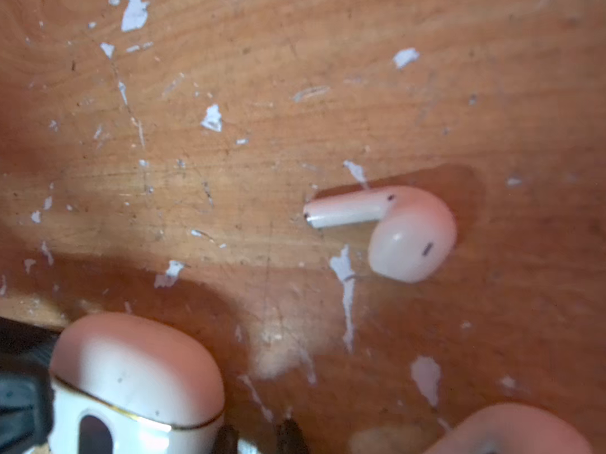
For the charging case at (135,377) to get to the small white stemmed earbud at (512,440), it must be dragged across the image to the right.
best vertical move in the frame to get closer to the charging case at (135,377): up
